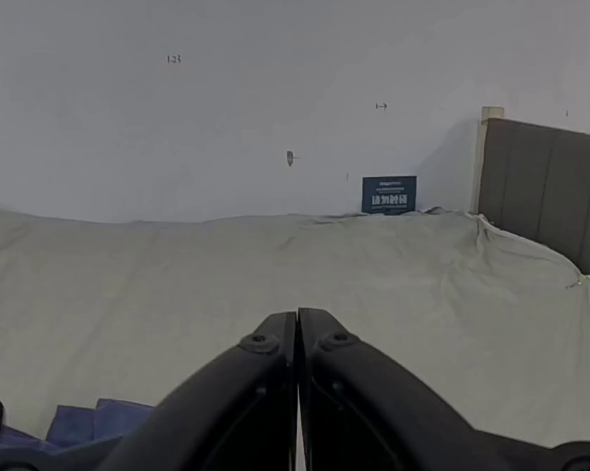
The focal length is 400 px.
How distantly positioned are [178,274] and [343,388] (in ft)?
2.57

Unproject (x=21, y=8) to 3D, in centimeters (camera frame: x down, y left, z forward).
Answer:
(-64.2, 86.7, 91.2)

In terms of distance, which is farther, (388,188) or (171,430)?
(388,188)

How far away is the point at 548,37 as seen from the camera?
1.10 m

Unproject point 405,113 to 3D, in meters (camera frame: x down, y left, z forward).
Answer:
(-0.364, -0.339, 1.148)

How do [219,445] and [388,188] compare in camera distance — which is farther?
[388,188]

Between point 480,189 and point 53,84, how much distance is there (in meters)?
1.34

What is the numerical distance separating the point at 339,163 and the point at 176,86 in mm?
534

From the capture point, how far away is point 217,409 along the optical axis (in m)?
0.07

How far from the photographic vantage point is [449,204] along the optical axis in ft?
4.16

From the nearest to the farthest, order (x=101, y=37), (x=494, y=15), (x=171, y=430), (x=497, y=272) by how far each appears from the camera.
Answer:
(x=171, y=430)
(x=497, y=272)
(x=101, y=37)
(x=494, y=15)

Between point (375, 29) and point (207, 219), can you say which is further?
point (207, 219)

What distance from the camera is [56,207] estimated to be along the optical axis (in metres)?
1.15

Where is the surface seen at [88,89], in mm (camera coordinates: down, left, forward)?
(-401, 618, 1031)

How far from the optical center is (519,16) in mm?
1062

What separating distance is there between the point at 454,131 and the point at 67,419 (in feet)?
4.03

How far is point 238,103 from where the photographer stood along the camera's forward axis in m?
1.09

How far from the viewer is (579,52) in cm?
112.5

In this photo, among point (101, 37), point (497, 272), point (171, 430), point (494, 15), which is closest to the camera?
point (171, 430)

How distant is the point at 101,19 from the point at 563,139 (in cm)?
126.5

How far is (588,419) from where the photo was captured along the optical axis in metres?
0.40

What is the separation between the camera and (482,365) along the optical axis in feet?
1.75

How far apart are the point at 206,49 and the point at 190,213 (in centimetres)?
48.9
